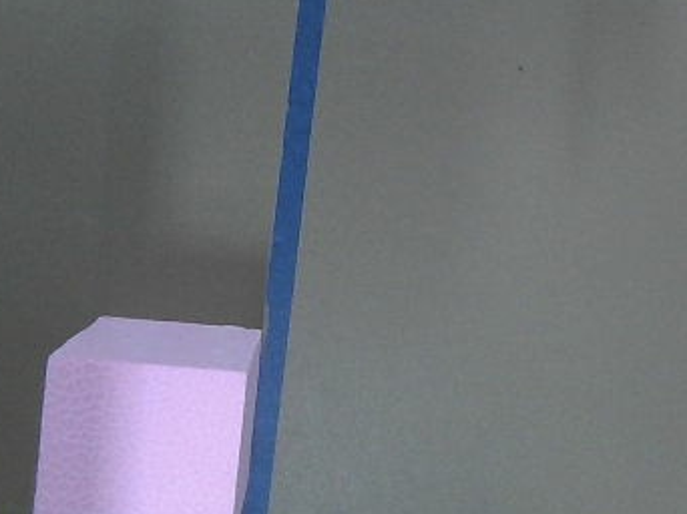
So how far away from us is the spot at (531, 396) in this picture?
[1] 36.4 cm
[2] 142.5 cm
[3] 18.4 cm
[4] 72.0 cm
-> 1
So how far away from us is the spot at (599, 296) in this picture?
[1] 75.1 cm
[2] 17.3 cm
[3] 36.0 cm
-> 3
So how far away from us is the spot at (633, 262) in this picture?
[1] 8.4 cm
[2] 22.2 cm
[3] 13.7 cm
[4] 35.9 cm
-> 4
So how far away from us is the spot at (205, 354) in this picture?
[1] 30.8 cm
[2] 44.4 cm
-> 1
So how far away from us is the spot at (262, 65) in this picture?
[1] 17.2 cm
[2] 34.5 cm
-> 2
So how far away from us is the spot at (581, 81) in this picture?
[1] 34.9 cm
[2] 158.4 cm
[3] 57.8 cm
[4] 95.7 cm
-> 1
